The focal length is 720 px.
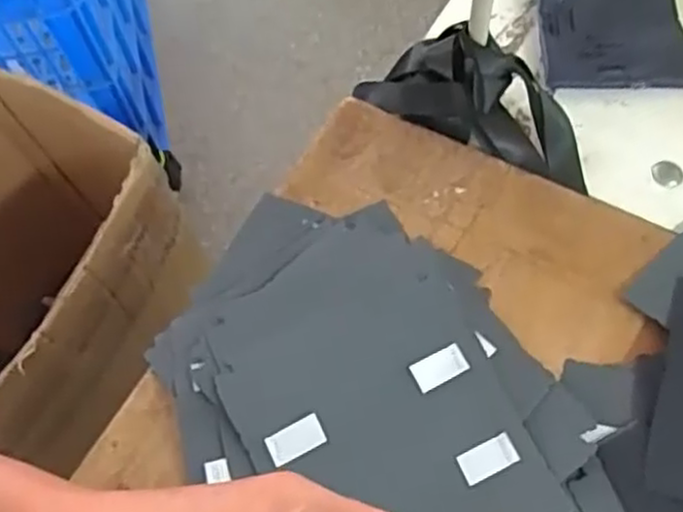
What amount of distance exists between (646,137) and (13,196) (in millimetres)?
991

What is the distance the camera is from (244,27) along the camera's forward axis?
190.7cm

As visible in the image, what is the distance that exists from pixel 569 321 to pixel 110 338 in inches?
23.08

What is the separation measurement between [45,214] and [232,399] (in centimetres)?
85.5

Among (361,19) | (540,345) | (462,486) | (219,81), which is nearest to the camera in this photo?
(462,486)

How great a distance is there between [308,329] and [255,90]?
1391mm

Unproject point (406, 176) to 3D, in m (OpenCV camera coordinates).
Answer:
(0.054, -0.064, 0.580)

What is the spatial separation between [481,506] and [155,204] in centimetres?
61.3

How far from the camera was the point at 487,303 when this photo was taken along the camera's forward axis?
1.693 feet

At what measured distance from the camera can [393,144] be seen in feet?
1.957

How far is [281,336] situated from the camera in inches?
19.30

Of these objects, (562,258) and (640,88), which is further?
(640,88)

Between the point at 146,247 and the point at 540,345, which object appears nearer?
the point at 540,345

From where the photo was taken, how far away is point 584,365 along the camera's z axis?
48.7cm

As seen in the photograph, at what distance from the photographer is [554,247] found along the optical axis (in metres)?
0.536

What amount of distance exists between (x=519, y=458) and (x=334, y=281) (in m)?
0.173

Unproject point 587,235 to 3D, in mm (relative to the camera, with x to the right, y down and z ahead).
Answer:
(191, -16, 540)

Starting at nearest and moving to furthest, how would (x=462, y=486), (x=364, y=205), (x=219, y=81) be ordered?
(x=462, y=486) < (x=364, y=205) < (x=219, y=81)

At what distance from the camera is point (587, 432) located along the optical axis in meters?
0.449

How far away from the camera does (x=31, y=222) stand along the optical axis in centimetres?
123.0

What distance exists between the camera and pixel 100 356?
87.5 centimetres

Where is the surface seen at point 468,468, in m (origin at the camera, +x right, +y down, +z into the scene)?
(0.082, 0.137, 0.451)

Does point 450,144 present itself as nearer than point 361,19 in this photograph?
Yes
